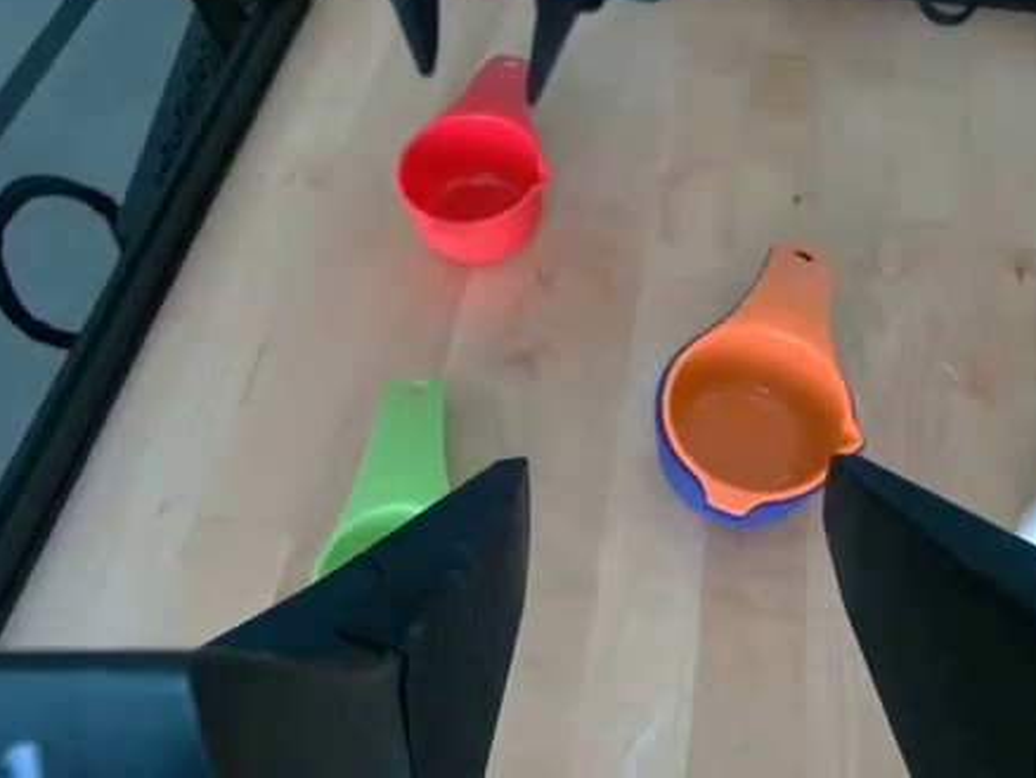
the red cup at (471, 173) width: 7.5 centimeters
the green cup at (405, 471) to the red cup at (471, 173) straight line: 17.9 centimeters
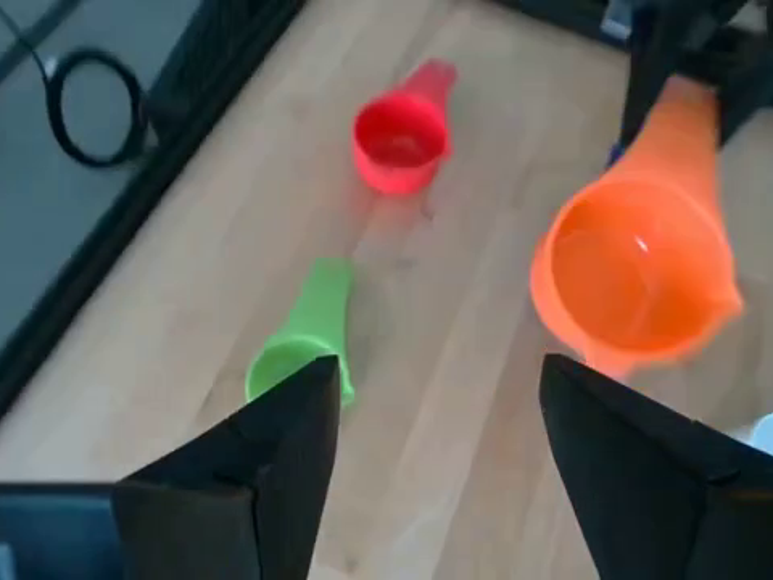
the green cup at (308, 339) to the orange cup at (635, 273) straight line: 20.9 centimeters
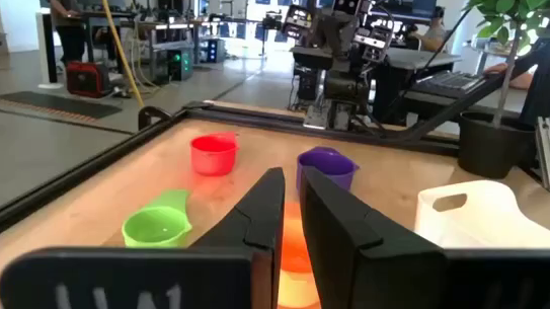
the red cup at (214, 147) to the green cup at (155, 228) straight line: 21.0 centimeters
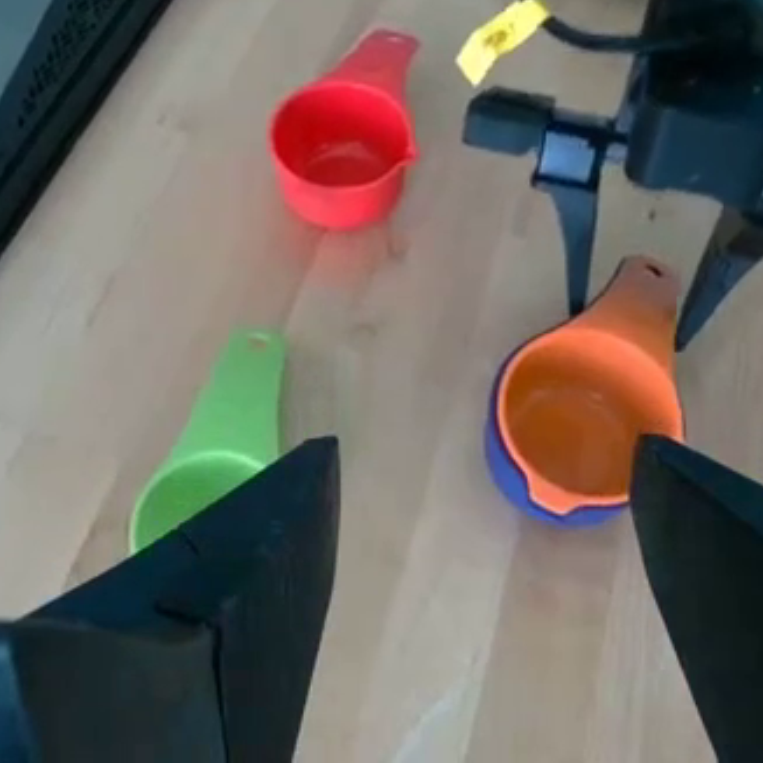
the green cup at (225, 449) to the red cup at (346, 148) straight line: 19.3 centimeters
